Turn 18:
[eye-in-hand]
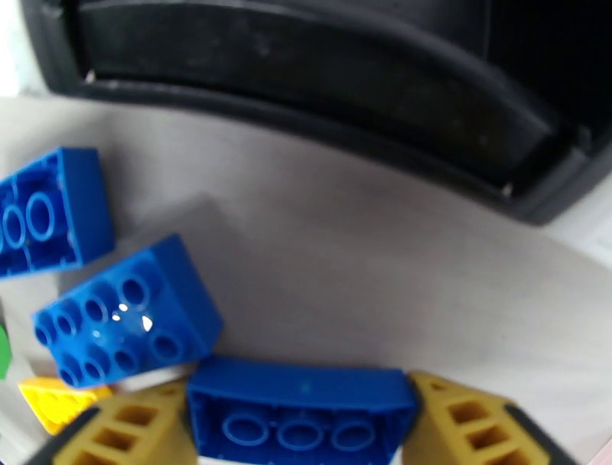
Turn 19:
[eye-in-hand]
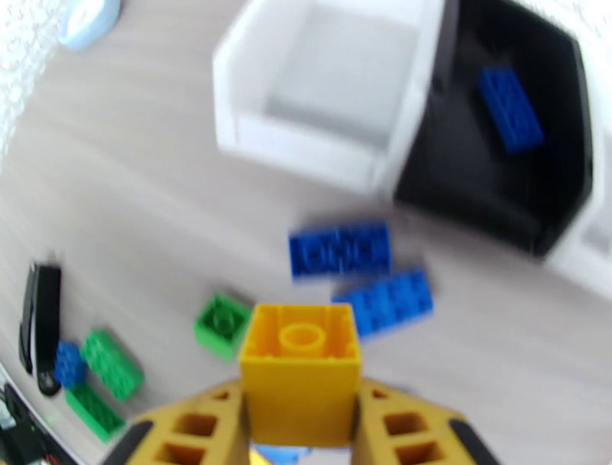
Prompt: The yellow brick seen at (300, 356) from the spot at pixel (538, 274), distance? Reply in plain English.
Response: Estimated: 21.9 cm.

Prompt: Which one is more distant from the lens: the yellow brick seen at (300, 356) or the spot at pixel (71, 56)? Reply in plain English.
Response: The spot at pixel (71, 56), I'd say.

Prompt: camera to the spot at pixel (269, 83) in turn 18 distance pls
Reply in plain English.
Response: Maybe 4.6 cm.

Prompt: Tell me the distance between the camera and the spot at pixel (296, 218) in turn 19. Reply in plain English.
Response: 22.8 cm from the camera.

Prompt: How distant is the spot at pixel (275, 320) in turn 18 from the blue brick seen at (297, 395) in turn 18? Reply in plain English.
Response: Somewhere around 2.4 cm.

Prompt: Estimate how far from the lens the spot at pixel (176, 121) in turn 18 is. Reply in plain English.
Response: It's 8.1 cm away.

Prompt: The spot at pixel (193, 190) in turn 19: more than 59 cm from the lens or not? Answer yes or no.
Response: no

